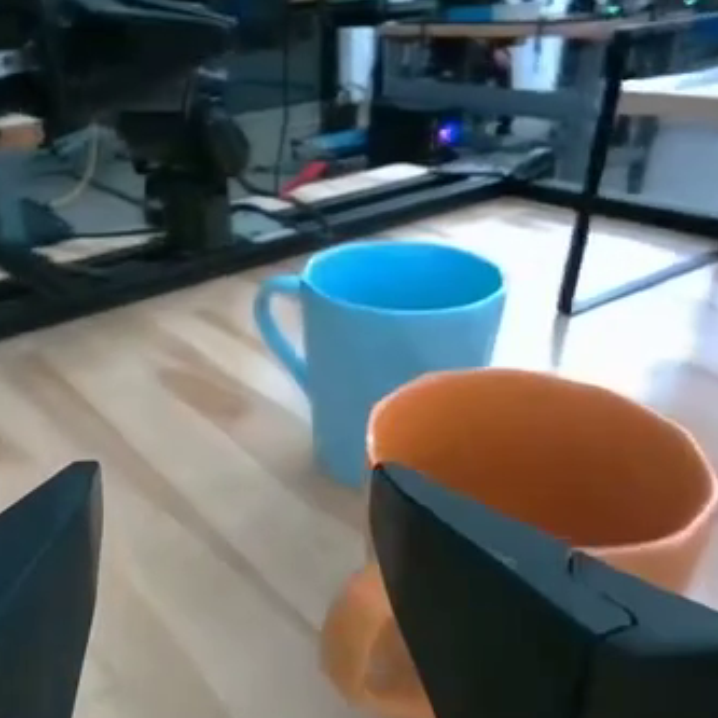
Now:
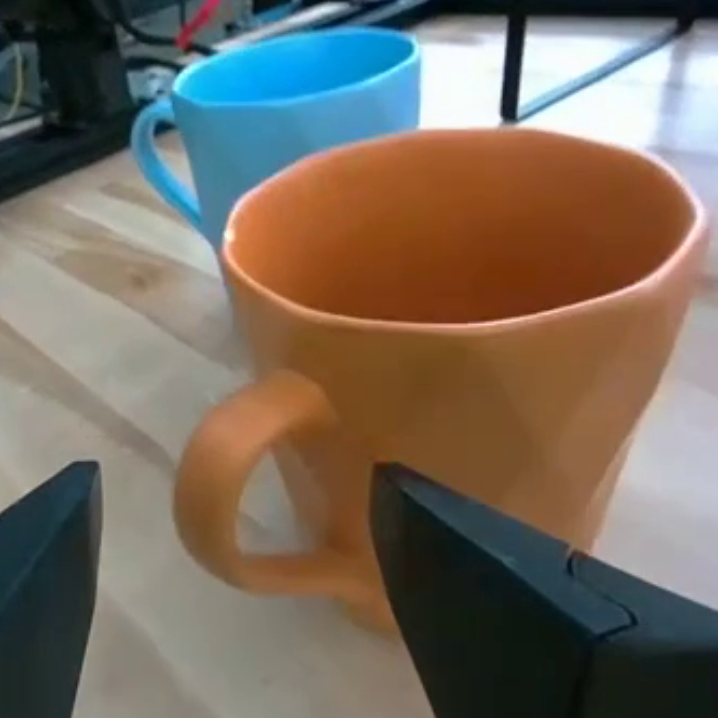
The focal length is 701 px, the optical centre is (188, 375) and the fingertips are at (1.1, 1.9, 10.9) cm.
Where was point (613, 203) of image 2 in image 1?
[652, 460]
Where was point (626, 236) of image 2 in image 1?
[661, 490]
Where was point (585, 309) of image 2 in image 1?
[628, 551]
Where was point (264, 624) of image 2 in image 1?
out of view
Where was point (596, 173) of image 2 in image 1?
[640, 433]
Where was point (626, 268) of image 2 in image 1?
[660, 520]
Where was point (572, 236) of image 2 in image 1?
[621, 473]
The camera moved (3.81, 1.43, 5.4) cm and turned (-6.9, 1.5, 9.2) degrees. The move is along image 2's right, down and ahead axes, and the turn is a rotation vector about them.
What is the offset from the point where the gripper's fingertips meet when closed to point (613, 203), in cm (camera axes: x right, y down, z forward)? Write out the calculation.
In image 1: (652, 460)
Lens distortion: small
With the camera's turn undone = (652, 460) rotated by (6.9, -1.5, -9.2) degrees = (626, 302)
Parallax in y = 302 − 203 = 99 px
Pixels from centre = 302 − 375 = -73 px
Depth = (focal length × move down − pixels from centre × move ahead) / parallax = (701 × 1.43 − (-73) × 5.4) / 99 = (1002.43 − (-394.2)) / 99 = 1396.63 / 99 = 14.1 cm
Right of the camera = (x − centre x) × depth / focal length = (613 − 188) × 14.1 / 701 = 8.5 cm
Down from the camera = (y − centre y) × depth / focal length = (203 − 375) × 14.1 / 701 = -3.5 cm
From the fingertips = (right, down, depth) − fingertips = (8.5, -3.5, 14.1) − (1.1, 1.9, 10.9) = (7.4, -5.4, 3.2) cm
Is that point where the fingertips would close? no
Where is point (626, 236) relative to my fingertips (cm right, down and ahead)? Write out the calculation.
In image 1: (661, 490)
Lens distortion: small
With the camera's turn undone = (661, 490) rotated by (6.9, -1.5, -9.2) degrees = (637, 330)
Parallax in y = 330 − 236 = 94 px
Pixels from centre = 330 − 375 = -45 px
Depth = (focal length × move down − pixels from centre × move ahead) / parallax = (701 × 1.43 − (-45) × 5.4) / 94 = (1002.43 − (-243)) / 94 = 1245.43 / 94 = 13.2 cm
Right of the camera = (x − centre x) × depth / focal length = (626 − 188) × 13.2 / 701 = 8.2 cm
Down from the camera = (y − centre y) × depth / focal length = (236 − 375) × 13.2 / 701 = -2.6 cm
From the fingertips = (right, down, depth) − fingertips = (8.2, -2.6, 13.2) − (1.1, 1.9, 10.9) = (7.1, -4.5, 2.3) cm
Is that point where the fingertips would close? no
